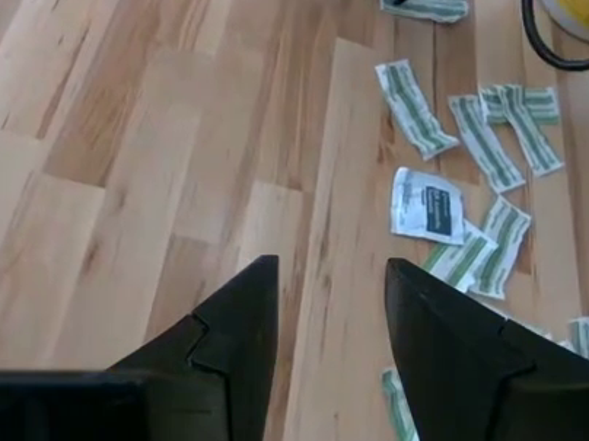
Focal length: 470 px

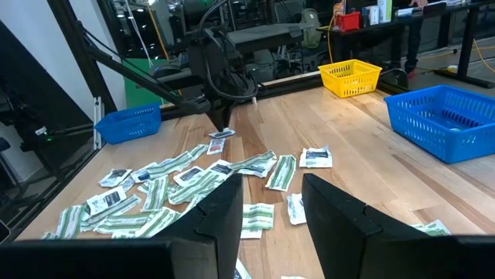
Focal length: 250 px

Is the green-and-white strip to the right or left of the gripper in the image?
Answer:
left
